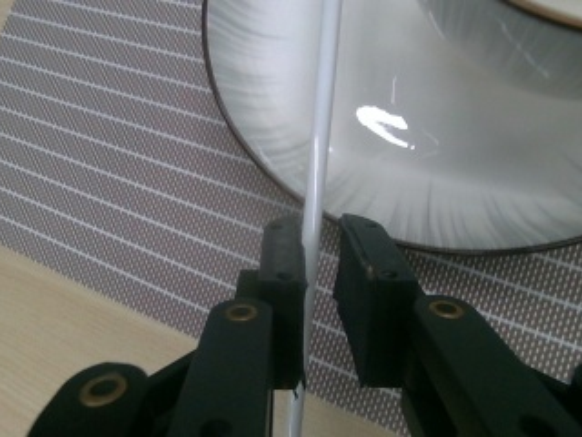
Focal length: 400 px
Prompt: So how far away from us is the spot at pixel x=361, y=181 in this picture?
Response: Roughly 5.7 in from the viewpoint.

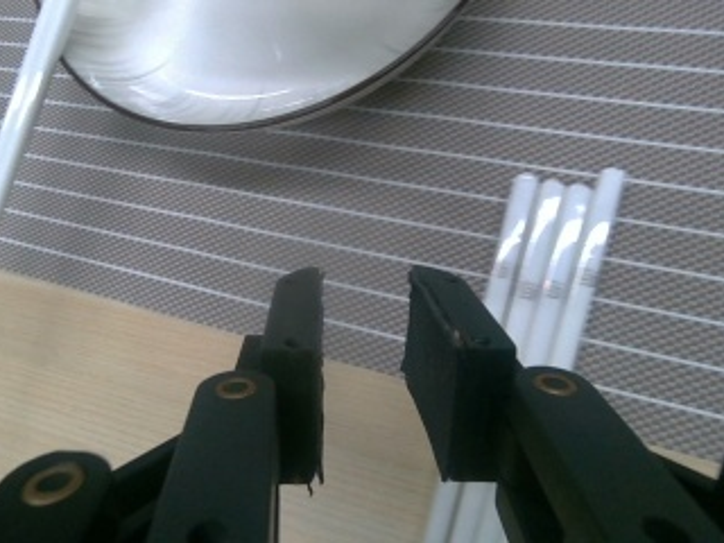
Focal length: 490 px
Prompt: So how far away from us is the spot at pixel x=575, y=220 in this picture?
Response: Roughly 6.0 in from the viewpoint.

